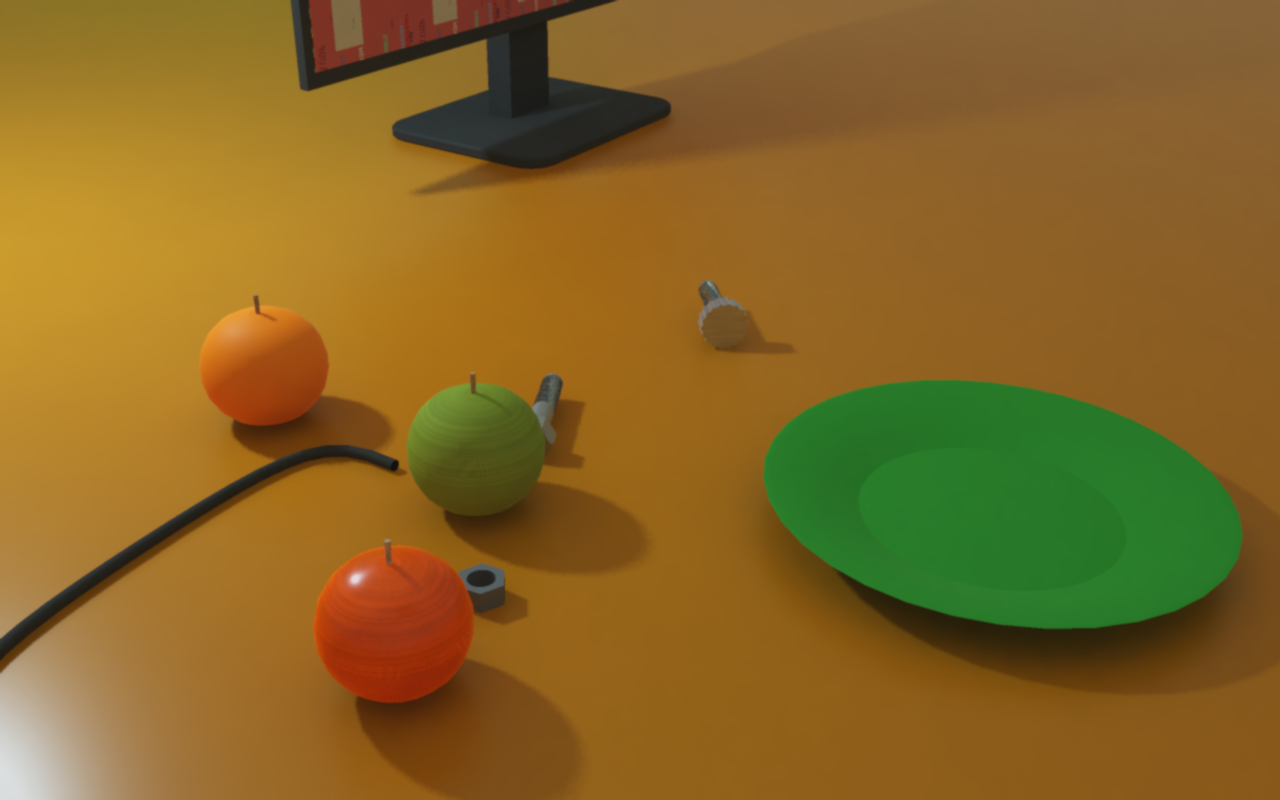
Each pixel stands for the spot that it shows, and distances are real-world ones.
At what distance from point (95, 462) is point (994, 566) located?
0.436 m

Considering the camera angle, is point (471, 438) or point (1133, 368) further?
point (1133, 368)

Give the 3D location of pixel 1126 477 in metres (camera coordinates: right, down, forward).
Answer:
(0.236, 0.038, 0.645)

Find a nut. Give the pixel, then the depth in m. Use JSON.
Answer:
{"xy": [484, 586], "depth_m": 0.573}

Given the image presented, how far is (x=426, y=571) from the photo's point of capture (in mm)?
495

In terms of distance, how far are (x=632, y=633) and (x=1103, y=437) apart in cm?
27.7

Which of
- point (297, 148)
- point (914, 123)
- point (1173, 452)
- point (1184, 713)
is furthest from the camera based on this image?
point (914, 123)

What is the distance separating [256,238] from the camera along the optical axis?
0.934 m

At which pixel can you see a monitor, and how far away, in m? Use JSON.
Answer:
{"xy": [515, 66], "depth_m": 1.152}

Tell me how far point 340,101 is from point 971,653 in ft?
2.963

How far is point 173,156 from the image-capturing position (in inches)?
43.07

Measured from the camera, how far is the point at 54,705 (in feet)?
1.658

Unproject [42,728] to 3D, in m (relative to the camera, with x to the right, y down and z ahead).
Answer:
(-0.222, 0.122, 0.494)

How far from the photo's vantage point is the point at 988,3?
1.683 m

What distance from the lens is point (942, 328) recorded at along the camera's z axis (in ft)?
2.680

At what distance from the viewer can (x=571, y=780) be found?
1.556 feet

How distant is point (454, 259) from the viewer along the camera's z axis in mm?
905

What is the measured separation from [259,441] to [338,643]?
0.229m

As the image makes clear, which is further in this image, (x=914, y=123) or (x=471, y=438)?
(x=914, y=123)
